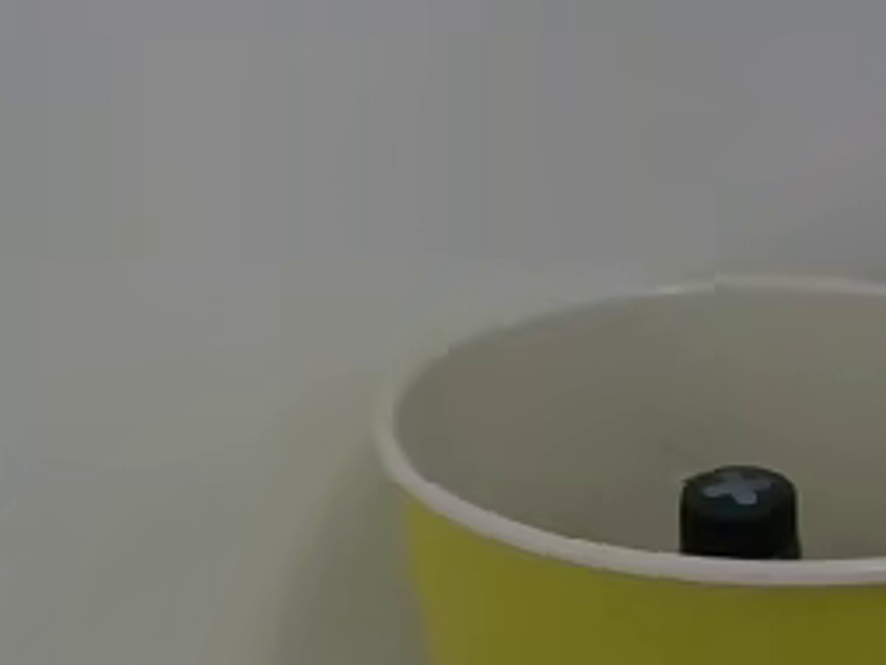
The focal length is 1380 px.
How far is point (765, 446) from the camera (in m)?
0.480
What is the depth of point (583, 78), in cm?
42.8
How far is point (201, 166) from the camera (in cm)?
40.0
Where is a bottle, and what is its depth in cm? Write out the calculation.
Pixel: (716, 509)
Opposite edges: (681, 512), (796, 512)
Size in the image = 796 - 681 = 115 px
Physical size ~ 3.3 cm
Depth = focal length * physical size / size in the image = 1380 * 3.3 / 115 = 39.6 cm
